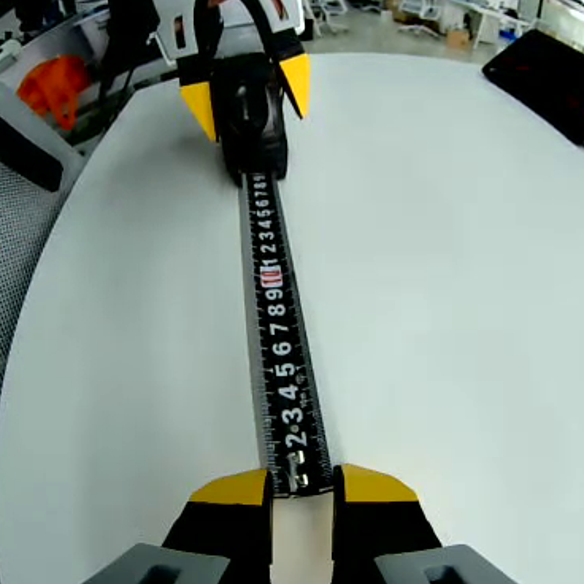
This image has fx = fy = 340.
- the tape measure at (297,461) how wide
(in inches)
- Approximately 1 inch
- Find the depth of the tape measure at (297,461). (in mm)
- Approximately 114 millimetres
